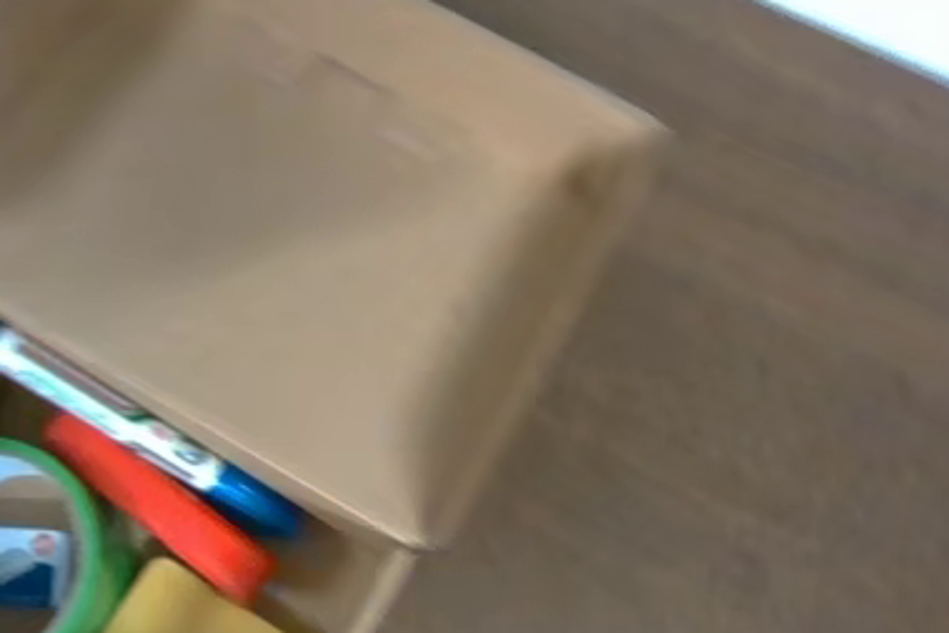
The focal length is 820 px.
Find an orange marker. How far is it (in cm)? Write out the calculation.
Position in the image: (201, 536)
Edge pixels: (54, 421), (262, 586)
Apparent size = √((262 − 54)² + (586 − 421)²) = 265 px
Physical size ≈ 10.1 cm
Depth = focal length × physical size ÷ apparent size = 820 × 10.1 ÷ 265 = 31.3 cm
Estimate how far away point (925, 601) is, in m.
0.336
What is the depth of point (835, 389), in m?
0.355
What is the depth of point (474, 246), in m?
0.263
